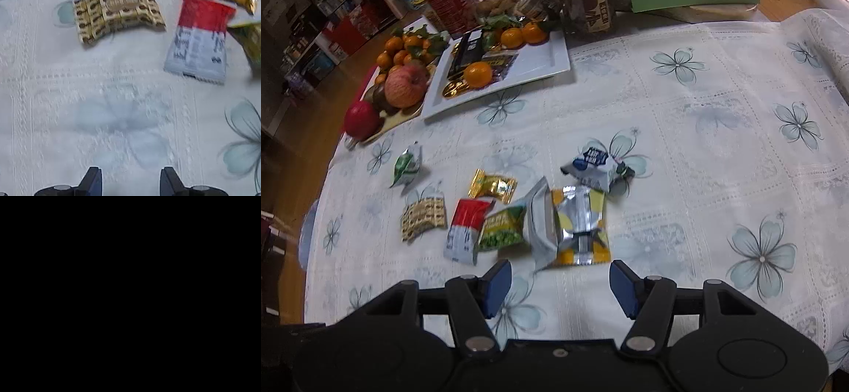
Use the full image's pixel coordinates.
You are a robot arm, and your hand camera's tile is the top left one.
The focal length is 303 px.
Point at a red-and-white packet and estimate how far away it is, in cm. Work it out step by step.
Position in the image: (199, 40)
Edge pixels: (174, 32), (225, 44)
Size in pixels = √((225 - 174)² + (44 - 32)²) = 52 px
Physical size ≈ 4.2 cm
Depth = focal length · physical size / size in pixels = 303 · 4.2 / 52 = 24.5 cm
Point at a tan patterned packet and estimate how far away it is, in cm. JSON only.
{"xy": [119, 12], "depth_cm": 22.9}
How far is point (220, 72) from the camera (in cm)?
22.7
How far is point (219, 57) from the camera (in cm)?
22.6
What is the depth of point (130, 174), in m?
0.22
